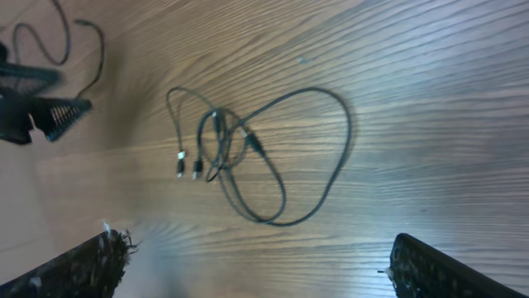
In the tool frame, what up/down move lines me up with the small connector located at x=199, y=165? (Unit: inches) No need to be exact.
6 inches down

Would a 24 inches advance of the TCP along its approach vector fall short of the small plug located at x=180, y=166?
no

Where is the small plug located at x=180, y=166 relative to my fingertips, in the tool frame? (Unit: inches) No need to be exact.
6 inches left, 6 inches down and 14 inches forward

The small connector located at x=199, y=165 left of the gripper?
yes

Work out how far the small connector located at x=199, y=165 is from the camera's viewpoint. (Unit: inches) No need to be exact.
18 inches

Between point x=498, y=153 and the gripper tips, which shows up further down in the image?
the gripper tips

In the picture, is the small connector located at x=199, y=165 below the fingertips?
no

